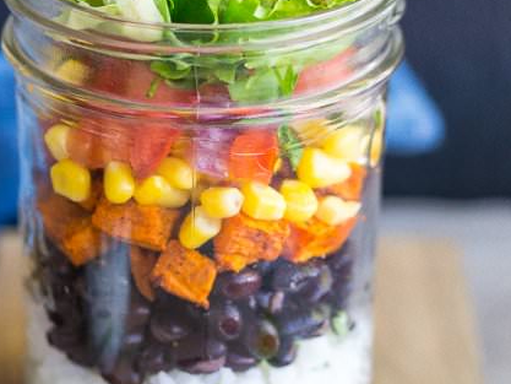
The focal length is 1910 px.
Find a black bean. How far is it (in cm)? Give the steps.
Position in the image: (303, 279)
Endpoints: (272, 276), (332, 281)
Size in the image = sqrt((332 - 272)**2 + (281 - 276)**2) = 60 px
Physical size ~ 1.3 cm
Distance from the camera = focal length * physical size / size in the image = 1910 * 1.3 / 60 = 41.4 cm
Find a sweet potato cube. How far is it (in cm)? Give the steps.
Position in the image: (136, 223)
Endpoints: (92, 215), (173, 230)
Size in the image = sqrt((173 - 92)**2 + (230 - 215)**2) = 82 px
Physical size ~ 1.7 cm
Distance from the camera = focal length * physical size / size in the image = 1910 * 1.7 / 82 = 39.6 cm
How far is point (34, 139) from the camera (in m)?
0.422
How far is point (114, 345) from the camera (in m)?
0.415
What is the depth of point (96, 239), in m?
0.407
